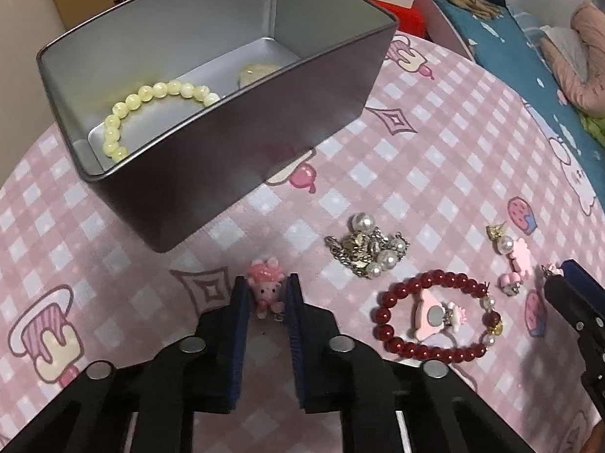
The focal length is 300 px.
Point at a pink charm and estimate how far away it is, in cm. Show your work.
Pixel: (265, 277)
Edge pixels: (266, 261), (266, 316)
Size in pixels = 316 − 261 = 55 px
True size ≈ 2.4 cm
Depth = focal length × true size / size in pixels = 300 × 2.4 / 55 = 13.1 cm
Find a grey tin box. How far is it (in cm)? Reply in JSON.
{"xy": [197, 29], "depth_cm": 15.2}
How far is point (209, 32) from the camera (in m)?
0.159
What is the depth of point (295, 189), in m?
0.148
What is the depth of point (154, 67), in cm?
15.5
